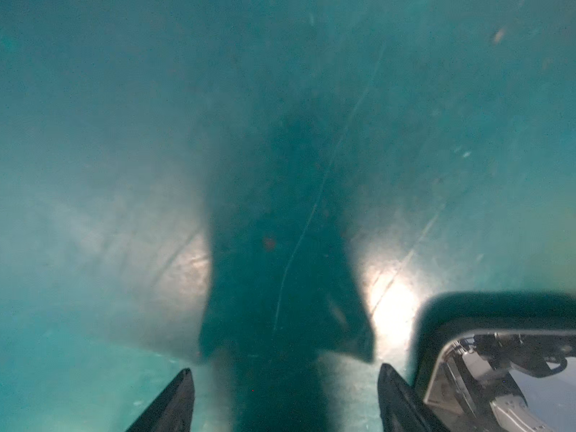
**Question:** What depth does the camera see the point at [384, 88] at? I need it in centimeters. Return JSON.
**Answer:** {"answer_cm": 7.2}

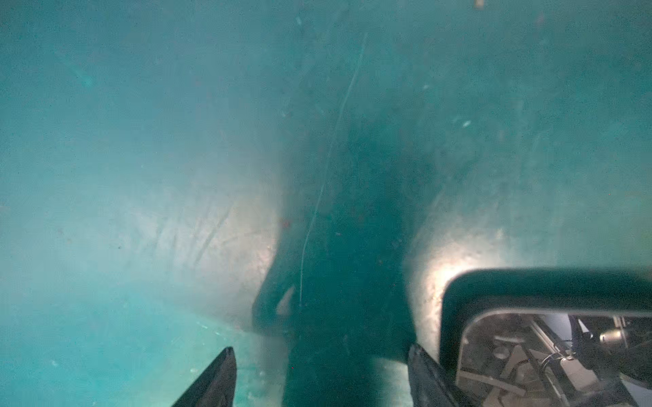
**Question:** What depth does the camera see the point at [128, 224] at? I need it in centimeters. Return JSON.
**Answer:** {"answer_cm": 9.5}

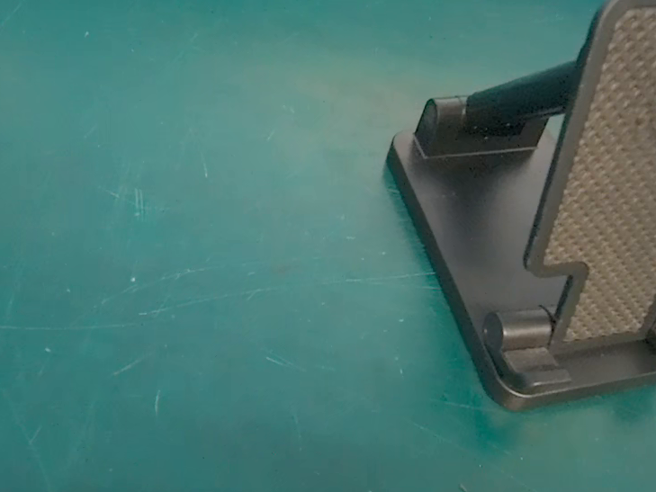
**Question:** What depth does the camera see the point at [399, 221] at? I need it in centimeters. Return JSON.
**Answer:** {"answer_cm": 22.9}

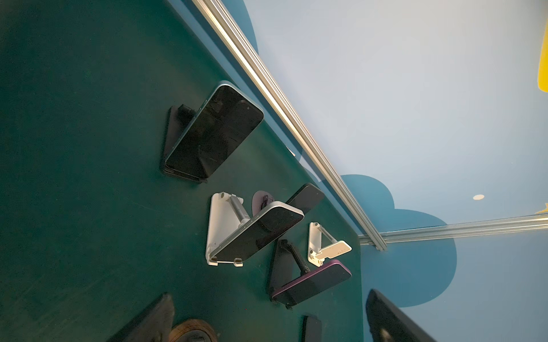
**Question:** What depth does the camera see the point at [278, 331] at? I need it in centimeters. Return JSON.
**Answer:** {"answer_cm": 38.2}

